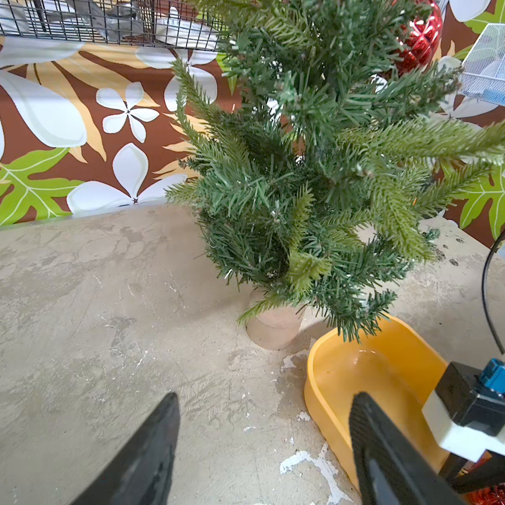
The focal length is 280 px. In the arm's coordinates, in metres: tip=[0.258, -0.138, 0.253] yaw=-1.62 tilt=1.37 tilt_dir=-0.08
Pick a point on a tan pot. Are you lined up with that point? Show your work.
Tan pot: pixel (273, 325)
Going straight down, the gripper lands: below the picture
Gap right in the picture ~ 0.037 m
Gap up in the picture ~ 0.179 m
Picture right, in the arm's axes = (cos(yaw), sin(yaw)) = (cos(-1.62), sin(-1.62)) = (-0.049, -0.999)
Picture up, in the arm's axes = (-sin(yaw), cos(yaw)) = (0.999, -0.049)
Move = gap right * picture right + gap up * picture up = 0.037 * (-0.049, -0.999) + 0.179 * (0.999, -0.049) = (0.177, -0.046) m
Target = tip + move = (0.258, -0.138) + (0.177, -0.046) = (0.435, -0.184) m
Length of the move = sqrt(0.177**2 + (-0.046)**2) = 0.183 m
Lined up (within 0.02 m)? 0.183 >= 0.02, so no
